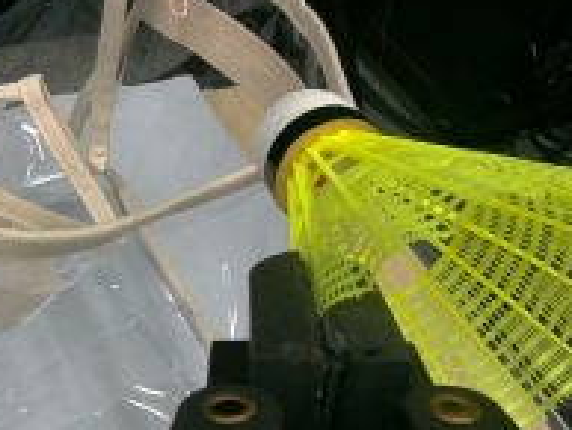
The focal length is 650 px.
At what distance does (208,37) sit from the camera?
0.327m

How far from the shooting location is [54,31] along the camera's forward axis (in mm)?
318

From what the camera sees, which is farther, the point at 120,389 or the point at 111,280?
the point at 111,280

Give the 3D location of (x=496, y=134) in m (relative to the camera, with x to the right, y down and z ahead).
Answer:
(0.536, -0.201, 1.700)

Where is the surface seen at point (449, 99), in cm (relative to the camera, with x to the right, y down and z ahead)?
(40.4, -28.5, 166.0)

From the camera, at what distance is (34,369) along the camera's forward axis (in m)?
0.335

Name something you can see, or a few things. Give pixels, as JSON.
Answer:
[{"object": "shuttlecock", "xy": [466, 271]}]

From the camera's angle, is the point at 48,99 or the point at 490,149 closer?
the point at 48,99

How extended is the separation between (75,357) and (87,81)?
0.496 ft

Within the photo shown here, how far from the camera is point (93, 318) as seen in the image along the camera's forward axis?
0.366 metres

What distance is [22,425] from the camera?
1.030 ft

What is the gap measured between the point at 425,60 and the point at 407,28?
0.094m

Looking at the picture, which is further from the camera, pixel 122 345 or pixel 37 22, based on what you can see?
pixel 122 345

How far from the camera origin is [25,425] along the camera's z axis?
314mm

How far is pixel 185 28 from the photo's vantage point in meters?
0.330

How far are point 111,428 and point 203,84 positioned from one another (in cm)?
30.2

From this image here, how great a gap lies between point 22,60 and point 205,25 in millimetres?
93

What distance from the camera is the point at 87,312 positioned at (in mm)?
367
